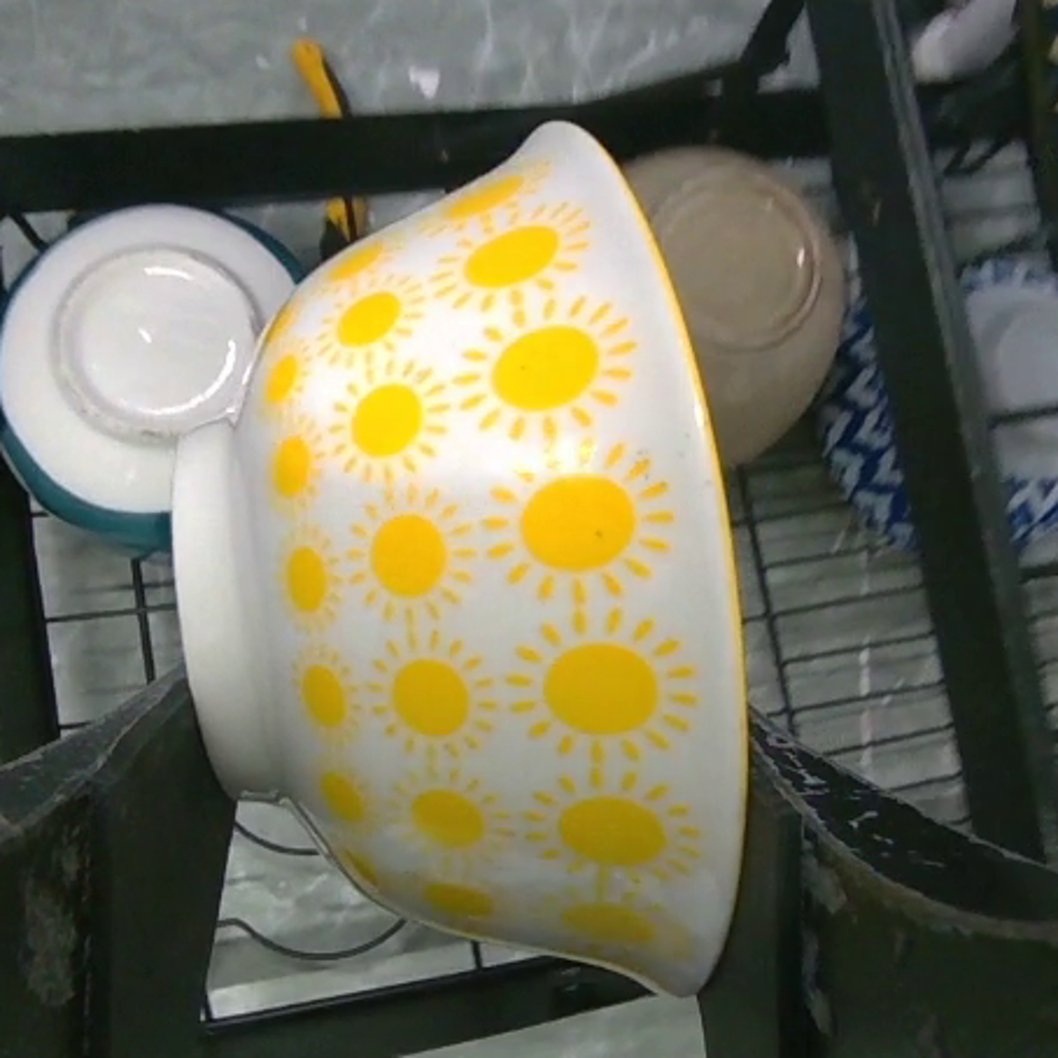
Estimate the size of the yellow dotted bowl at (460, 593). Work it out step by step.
Real size ≈ 8.6 cm
Opposite edges: (410, 217), (501, 943)
Apparent size = √((501 - 410)² + (943 - 217)²) = 732 px
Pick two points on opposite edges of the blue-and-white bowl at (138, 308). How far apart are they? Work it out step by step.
Real size ≈ 9.9 cm
Opposite edges: (44, 508), (194, 208)
Apparent size = √((194 - 44)² + (508 - 208)²) = 335 px
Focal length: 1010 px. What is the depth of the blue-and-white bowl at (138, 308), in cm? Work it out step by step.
Depth = focal length × real size / apparent size = 1010 × 9.9 / 335 = 29.8 cm
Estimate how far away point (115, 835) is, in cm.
9.5
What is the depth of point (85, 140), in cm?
30.2
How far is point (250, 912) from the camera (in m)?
0.35
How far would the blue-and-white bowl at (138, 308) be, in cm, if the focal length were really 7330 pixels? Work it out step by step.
Depth = focal length × real size / apparent size = 7330 × 9.9 / 335 = 216.6 cm
